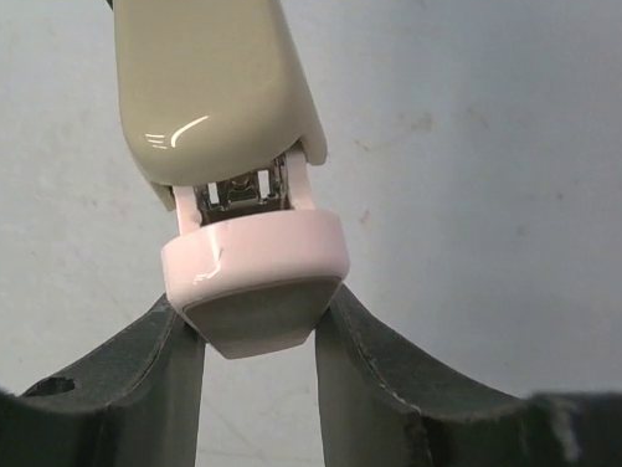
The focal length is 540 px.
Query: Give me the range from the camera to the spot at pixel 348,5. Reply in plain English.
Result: The picture puts the spot at pixel 348,5 at a depth of 275 mm.
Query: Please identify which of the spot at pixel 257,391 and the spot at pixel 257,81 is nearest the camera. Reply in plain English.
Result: Comparing the spot at pixel 257,391 and the spot at pixel 257,81, the smaller distance from the camera belongs to the spot at pixel 257,81.
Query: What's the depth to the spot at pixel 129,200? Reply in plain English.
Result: The estimated depth of the spot at pixel 129,200 from the camera is 262 mm.
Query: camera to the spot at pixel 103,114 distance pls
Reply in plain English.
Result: Along the camera's viewing axis, the spot at pixel 103,114 is 264 mm out.
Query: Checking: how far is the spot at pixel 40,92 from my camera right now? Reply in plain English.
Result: The camera is separated from the spot at pixel 40,92 by 263 mm.
